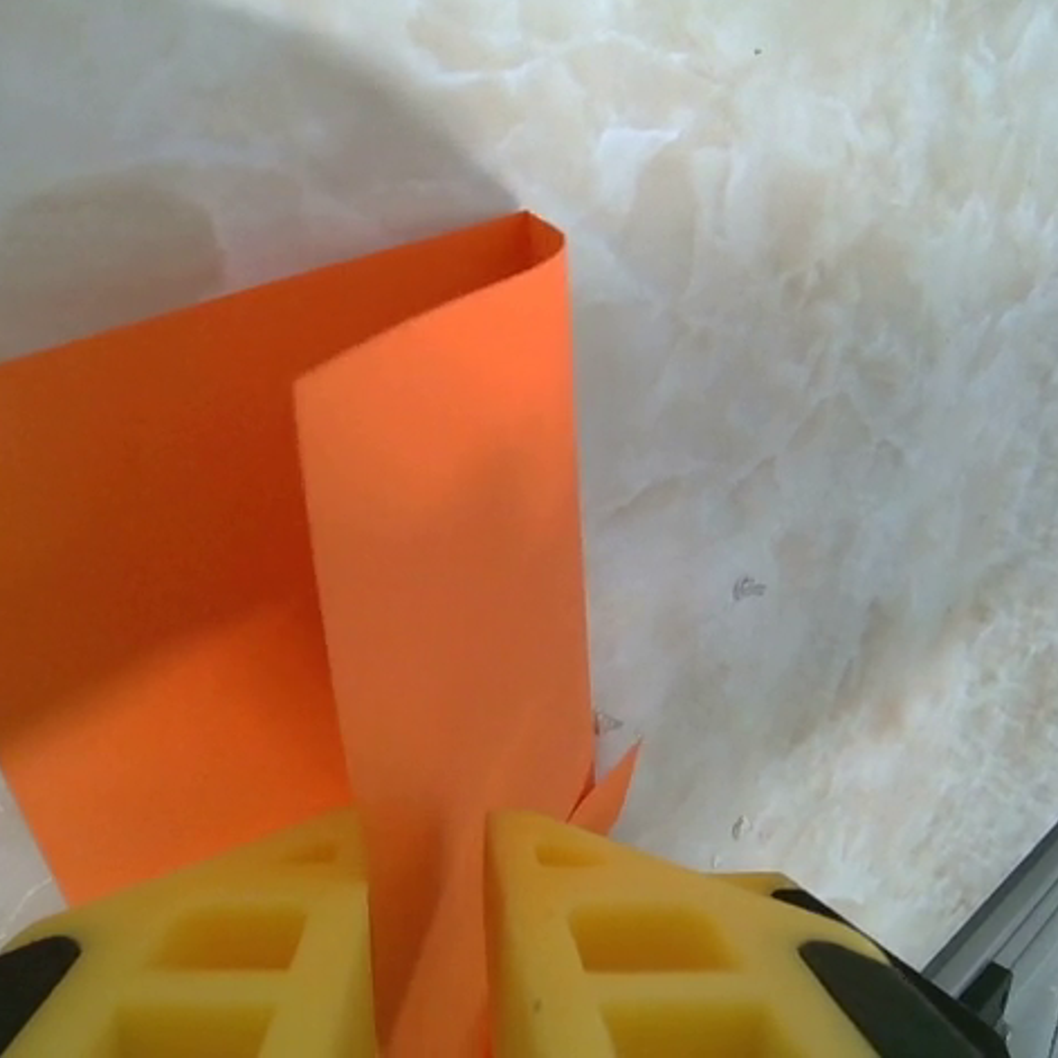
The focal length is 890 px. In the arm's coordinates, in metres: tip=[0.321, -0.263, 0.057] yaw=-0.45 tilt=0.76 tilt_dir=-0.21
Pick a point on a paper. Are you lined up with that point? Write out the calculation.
Paper: pixel (239, 551)
Going straight down, the gripper lands at: (242, 712)
Offset right in the picture ≈ 0.001 m
Offset up in the picture ≈ 0.024 m
Picture right, in the arm's axes = (cos(yaw), sin(yaw)) = (cos(-0.45), sin(-0.45)) = (0.900, -0.435)
Picture up, in the arm's axes = (-sin(yaw), cos(yaw)) = (0.435, 0.900)
Move = offset right × picture right + offset up × picture up = 0.001 × (0.900, -0.435) + 0.024 × (0.435, 0.900) = (0.011, 0.021) m
New position = tip + move = (0.321, -0.263) + (0.011, 0.021) = (0.332, -0.242) m
Distance to move = √(0.011² + 0.021²) = 0.024 m
Lined up (within 0.02 m)? 0.024 ≥ 0.02, so no
